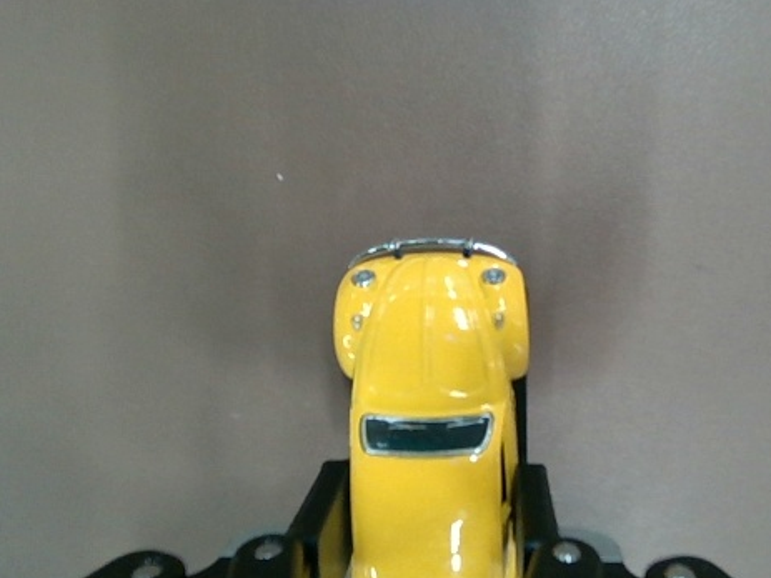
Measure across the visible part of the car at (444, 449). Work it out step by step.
Real size ≈ 3.9 cm
Edges: (350, 449), (517, 449)
Apparent size = 517 - 350 = 167 px
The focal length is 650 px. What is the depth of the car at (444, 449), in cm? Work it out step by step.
Depth = focal length · real size / apparent size = 650 · 3.9 / 167 = 15.2 cm
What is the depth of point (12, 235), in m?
0.175
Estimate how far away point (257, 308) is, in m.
0.176
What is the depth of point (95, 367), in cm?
18.0
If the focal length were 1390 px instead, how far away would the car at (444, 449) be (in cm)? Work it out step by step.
Depth = focal length · real size / apparent size = 1390 · 3.9 / 167 = 32.5 cm
